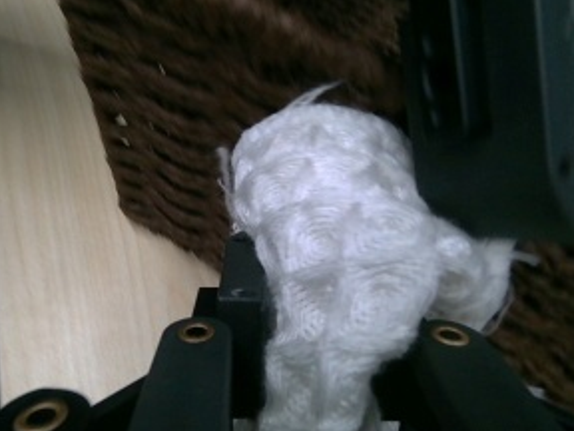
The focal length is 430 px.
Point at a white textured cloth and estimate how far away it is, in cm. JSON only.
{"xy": [373, 266], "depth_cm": 6.4}
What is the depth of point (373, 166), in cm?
6.7
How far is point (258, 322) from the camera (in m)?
0.074
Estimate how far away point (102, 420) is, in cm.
6.2
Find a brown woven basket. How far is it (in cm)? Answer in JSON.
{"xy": [200, 58], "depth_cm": 10.4}
